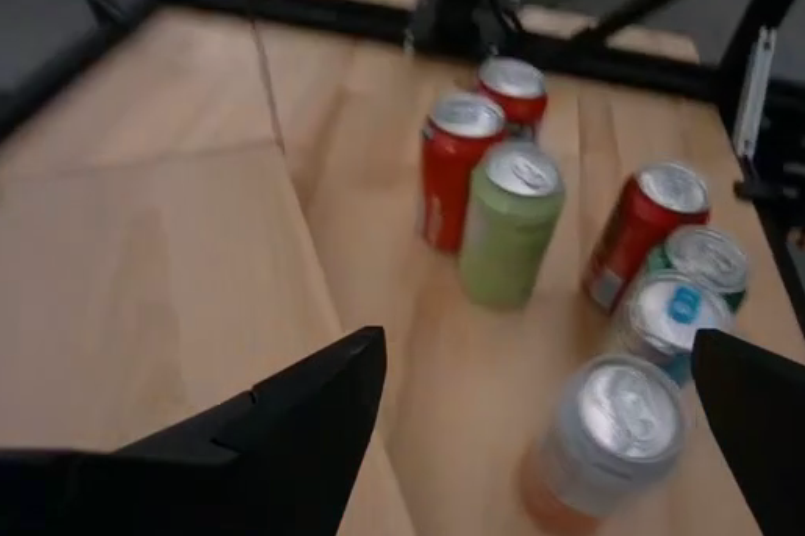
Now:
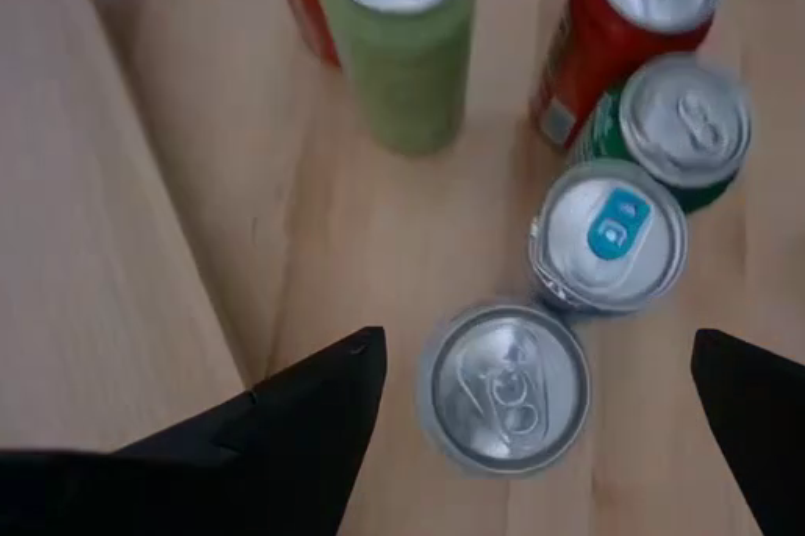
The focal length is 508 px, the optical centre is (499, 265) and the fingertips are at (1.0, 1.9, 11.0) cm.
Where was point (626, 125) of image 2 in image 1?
[674, 258]
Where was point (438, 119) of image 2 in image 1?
[526, 279]
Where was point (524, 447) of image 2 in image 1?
[648, 451]
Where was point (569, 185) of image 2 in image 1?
[645, 285]
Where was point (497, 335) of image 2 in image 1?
[615, 376]
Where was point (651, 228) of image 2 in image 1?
[705, 308]
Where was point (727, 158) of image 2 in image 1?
[739, 280]
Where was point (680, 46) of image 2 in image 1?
[695, 221]
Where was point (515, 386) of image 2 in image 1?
[635, 407]
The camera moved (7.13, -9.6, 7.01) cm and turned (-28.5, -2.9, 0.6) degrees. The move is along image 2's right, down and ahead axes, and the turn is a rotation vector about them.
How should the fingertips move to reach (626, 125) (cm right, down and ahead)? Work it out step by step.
Same point in image 1: (674, 258)
Lens distortion: small
With the camera's turn undone = (674, 258) rotated by (28.5, 2.9, -0.6) degrees = (731, -26)
Shift in y = -26 − 125 = -151 px
Pixels from centre = -26 − 265 = -291 px
Depth = (focal length × move down − pixels from centre × move ahead) / shift = (508 × (-9.6) − (-291) × 7.01) / (-151) = (-4876.8 − (-2039.91)) / (-151) = -2836.89 / (-151) = 18.8 cm
Right of the camera = (x − centre x) × depth / focal length = (626 − 499) × 18.8 / 508 = 4.7 cm
Down from the camera = (y − centre y) × depth / focal length = (125 − 265) × 18.8 / 508 = -5.2 cm
From the fingertips = (right, down, depth) − fingertips = (4.7, -5.2, 18.8) − (1.0, 1.9, 11.0) = (3.7, -7.1, 7.8) cm
Would the fingertips close on that exact spot? no
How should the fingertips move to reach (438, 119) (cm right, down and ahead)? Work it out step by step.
Same point in image 1: (526, 279)
Lens distortion: small
With the camera's turn undone = (526, 279) rotated by (28.5, 2.9, -0.6) degrees = (556, 6)
Shift in x = 556 − 438 = 118 px
Pixels from centre = 556 − 499 = 57 px
Depth = (focal length × move right − pixels from centre × move ahead) / shift = (508 × 7.13 − 57 × 7.01) / 118 = (3622.04 − 399.57) / 118 = 3222.47 / 118 = 27.3 cm
Right of the camera = (x − centre x) × depth / focal length = (438 − 499) × 27.3 / 508 = -3.3 cm
Down from the camera = (y − centre y) × depth / focal length = (119 − 265) × 27.3 / 508 = -7.8 cm
From the fingertips = (right, down, depth) − fingertips = (-3.3, -7.8, 27.3) − (1.0, 1.9, 11.0) = (-4.3, -9.7, 16.3) cm
Would the fingertips close on that exact spot? no
